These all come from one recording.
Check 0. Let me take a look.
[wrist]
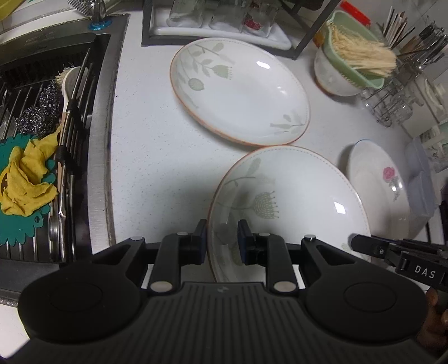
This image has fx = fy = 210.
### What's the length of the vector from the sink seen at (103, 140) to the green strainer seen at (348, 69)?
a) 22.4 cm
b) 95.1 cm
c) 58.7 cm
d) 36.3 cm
d

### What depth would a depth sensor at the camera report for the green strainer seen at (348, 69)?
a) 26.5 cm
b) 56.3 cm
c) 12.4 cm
a

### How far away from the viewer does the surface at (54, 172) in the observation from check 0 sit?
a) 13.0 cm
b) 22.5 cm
b

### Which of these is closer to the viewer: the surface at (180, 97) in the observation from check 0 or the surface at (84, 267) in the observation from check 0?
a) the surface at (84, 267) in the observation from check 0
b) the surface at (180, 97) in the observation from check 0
a

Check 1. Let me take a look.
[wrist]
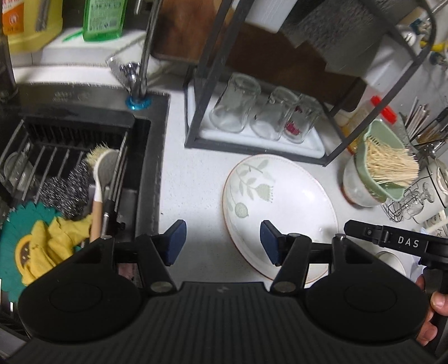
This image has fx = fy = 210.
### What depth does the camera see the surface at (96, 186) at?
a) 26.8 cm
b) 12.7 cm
a

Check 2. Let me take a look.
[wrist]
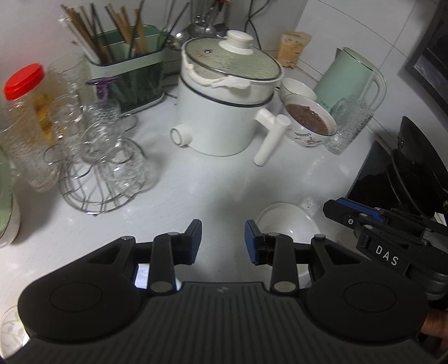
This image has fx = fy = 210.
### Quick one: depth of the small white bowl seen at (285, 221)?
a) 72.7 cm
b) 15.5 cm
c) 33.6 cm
c

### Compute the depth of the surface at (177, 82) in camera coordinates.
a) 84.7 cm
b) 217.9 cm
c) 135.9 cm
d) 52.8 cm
d

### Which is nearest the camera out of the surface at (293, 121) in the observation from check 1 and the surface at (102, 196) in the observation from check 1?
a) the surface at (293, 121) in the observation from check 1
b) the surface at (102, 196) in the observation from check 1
b

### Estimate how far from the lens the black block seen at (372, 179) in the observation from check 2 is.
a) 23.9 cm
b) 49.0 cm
b

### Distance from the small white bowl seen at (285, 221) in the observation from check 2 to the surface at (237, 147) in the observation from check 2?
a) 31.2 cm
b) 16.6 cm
b

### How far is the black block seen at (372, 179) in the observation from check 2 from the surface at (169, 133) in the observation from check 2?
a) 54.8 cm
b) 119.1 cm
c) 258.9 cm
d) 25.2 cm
a

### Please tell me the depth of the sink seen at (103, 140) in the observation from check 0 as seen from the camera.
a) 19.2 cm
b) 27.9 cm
a

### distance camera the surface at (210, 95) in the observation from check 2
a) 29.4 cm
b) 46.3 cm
a

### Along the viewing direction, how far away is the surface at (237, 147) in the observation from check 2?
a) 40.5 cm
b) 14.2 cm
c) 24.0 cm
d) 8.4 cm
a

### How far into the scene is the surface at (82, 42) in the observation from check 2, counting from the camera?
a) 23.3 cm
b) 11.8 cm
a

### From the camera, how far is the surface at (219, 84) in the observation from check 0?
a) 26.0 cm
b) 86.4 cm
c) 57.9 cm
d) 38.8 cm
a

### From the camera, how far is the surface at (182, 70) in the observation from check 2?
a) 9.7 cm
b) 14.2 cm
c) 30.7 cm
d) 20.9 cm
c

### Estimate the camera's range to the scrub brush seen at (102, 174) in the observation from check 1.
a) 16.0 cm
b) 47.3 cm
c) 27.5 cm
c

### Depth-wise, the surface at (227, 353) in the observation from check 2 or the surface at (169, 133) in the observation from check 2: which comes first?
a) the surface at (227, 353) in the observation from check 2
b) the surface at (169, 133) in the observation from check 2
a

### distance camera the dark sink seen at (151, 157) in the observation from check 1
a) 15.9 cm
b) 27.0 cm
b

